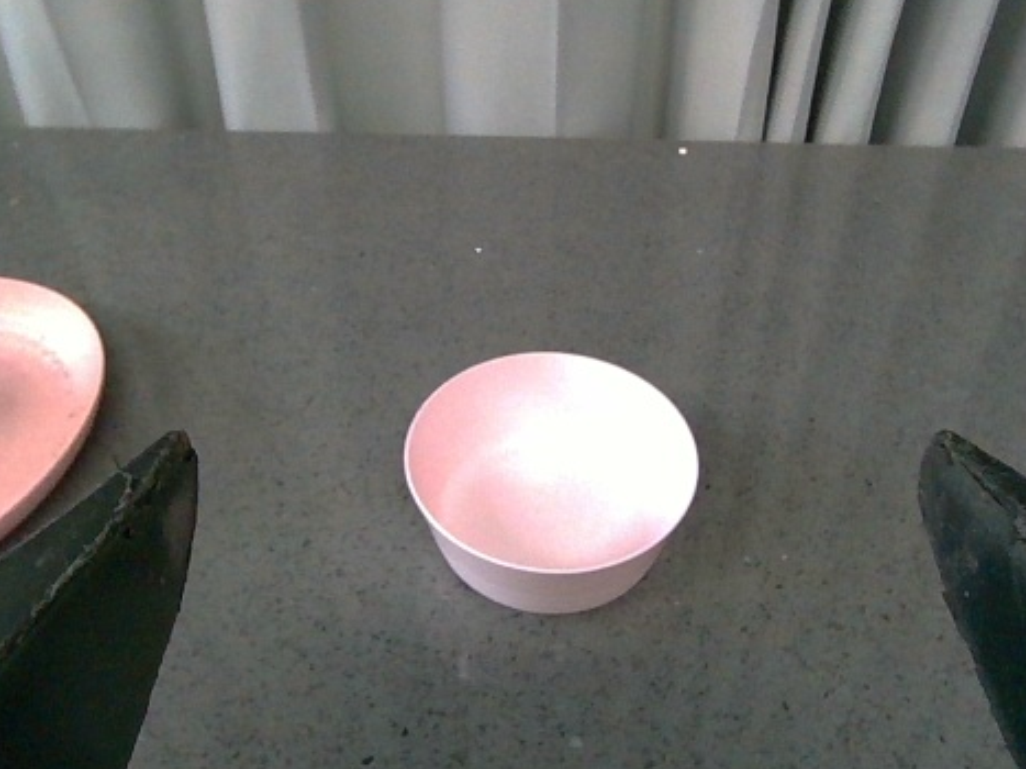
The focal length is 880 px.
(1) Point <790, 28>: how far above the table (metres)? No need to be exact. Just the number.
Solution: 0.10
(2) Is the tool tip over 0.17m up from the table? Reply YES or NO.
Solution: YES
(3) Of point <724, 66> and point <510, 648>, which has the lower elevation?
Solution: point <510, 648>
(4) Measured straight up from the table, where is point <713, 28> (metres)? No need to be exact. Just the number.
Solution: 0.10
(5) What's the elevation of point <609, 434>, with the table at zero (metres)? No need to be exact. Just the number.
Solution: 0.02
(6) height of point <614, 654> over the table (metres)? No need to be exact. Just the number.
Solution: 0.00
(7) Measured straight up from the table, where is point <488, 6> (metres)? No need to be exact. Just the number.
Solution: 0.11
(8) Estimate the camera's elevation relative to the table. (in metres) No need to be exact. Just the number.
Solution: 0.31
